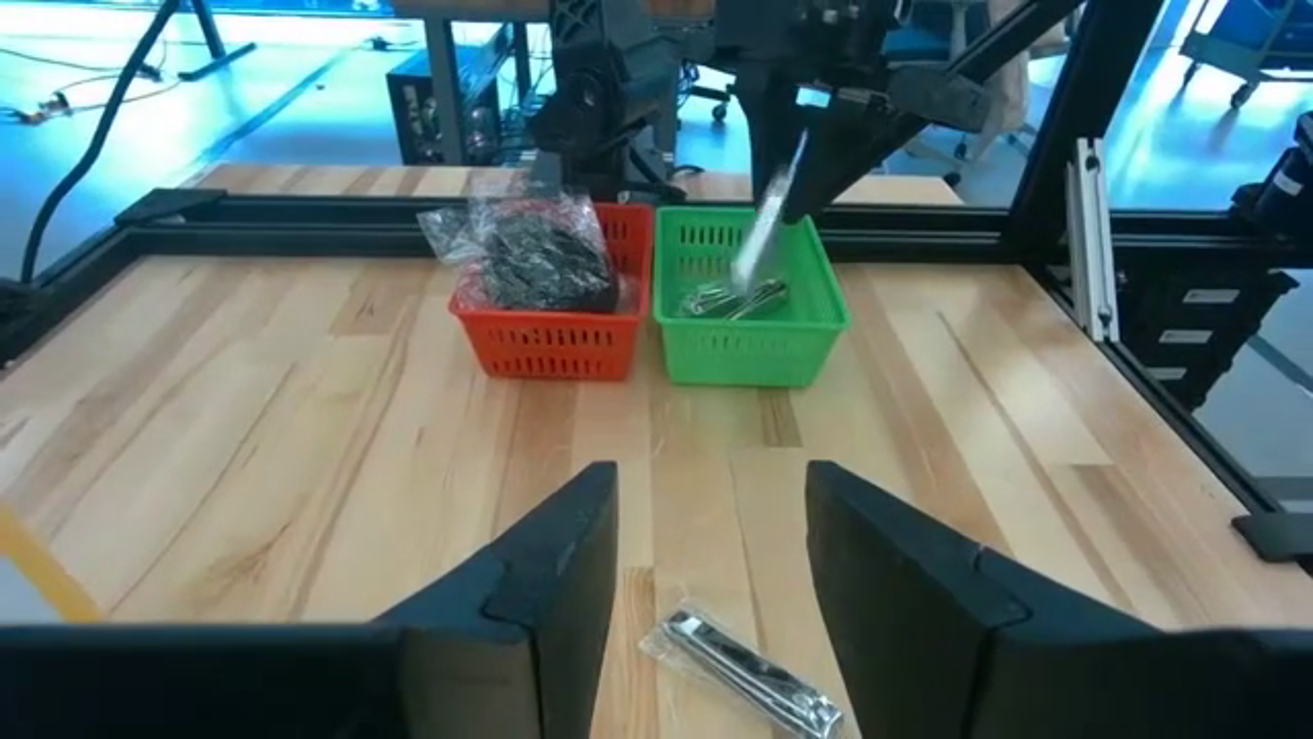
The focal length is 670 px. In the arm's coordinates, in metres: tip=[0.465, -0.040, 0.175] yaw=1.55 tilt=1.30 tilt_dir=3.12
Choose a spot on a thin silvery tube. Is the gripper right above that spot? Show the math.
Thin silvery tube: at (774, 212)
Where the gripper would land: below the picture
Error right in the picture ≈ 0.059 m
Error up in the picture ≈ 0.310 m
Picture right, in the arm's axes = (cos(yaw), sin(yaw)) = (cos(1.55), sin(1.55)) = (0.021, 1.000)
Picture up, in the arm's axes = (-sin(yaw), cos(yaw)) = (-1.000, 0.021)
Move = error right · picture right + error up · picture up = 0.059 · (0.021, 1.000) + 0.310 · (-1.000, 0.021) = (-0.309, 0.066) m
Goal = tip + move = (0.465, -0.040) + (-0.309, 0.066) = (0.156, 0.026) m
Length of the move = √((-0.309)² + 0.066²) = 0.316 m
Lined up (within 0.02 m)? 0.316 ≥ 0.02, so no
